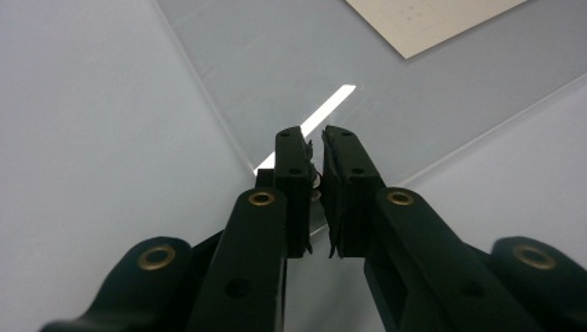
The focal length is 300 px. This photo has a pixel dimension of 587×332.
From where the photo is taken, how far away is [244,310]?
1.86 inches

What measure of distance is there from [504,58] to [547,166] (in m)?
0.057

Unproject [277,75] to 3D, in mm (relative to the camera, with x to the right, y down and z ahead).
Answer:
(-8, -42, 140)

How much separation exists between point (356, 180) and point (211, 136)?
2.82 inches

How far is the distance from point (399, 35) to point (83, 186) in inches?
6.19

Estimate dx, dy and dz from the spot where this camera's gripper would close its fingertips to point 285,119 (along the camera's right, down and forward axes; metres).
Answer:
(-0.008, -0.015, 0.020)

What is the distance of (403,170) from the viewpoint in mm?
116

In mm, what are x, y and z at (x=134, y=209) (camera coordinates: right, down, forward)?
(-60, 16, 112)

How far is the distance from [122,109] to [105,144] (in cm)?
1.8

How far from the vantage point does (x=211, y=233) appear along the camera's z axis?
10.7 cm

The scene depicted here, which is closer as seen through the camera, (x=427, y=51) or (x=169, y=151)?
(x=169, y=151)

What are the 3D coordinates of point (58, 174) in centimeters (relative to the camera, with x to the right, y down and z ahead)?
(-9.5, 0.4, 12.0)

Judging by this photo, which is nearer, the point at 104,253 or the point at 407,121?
the point at 104,253

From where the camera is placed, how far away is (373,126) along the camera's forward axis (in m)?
0.125

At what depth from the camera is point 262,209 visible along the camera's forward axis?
7.1 cm

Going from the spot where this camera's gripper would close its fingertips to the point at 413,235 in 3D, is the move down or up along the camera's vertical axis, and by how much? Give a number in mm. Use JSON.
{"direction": "down", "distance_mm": 19}

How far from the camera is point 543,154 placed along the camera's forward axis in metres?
0.117

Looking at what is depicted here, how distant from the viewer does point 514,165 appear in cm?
11.5

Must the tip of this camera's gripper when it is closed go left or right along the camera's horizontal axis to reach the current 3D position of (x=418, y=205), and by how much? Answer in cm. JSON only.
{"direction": "right", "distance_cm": 2.5}

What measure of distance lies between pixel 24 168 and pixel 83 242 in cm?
4.7

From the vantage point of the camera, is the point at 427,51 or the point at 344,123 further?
the point at 427,51

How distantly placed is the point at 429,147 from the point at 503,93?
0.151 feet

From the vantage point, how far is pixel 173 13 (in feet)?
0.537

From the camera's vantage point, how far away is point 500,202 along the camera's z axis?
0.356 feet

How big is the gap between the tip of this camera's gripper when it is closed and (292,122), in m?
0.021
